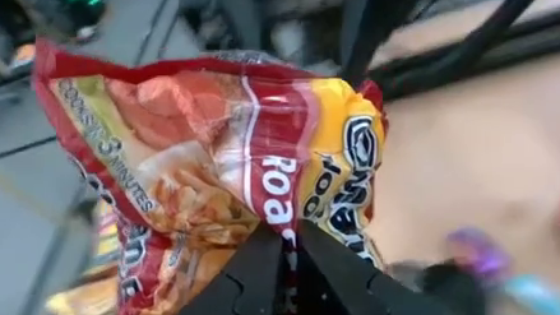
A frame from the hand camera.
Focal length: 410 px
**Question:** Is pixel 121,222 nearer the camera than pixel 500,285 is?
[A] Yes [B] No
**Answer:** A

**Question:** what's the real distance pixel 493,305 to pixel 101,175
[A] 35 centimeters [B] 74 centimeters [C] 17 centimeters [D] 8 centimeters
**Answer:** A

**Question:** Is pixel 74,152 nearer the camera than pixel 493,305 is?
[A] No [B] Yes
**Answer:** B

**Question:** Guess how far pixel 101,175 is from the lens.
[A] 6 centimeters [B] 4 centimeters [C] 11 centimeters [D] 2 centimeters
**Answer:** C

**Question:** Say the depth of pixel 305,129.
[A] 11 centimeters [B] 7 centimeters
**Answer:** A

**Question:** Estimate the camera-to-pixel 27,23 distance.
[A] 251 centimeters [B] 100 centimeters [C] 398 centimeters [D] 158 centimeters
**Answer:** C

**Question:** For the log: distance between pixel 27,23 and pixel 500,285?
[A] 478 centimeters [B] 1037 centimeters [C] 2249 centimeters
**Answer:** A

